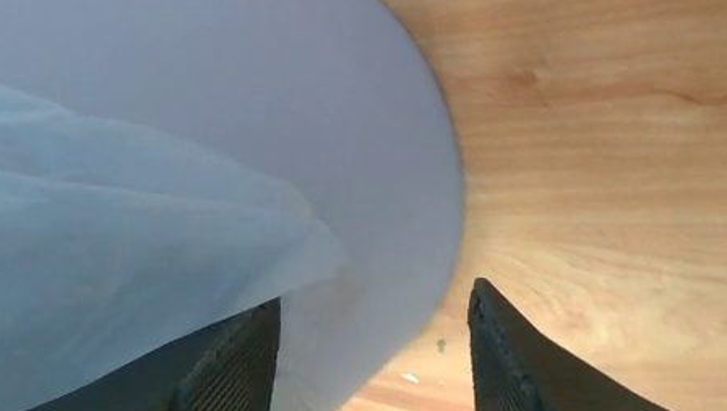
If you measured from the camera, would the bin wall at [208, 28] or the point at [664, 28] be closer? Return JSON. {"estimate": "bin wall at [208, 28]"}
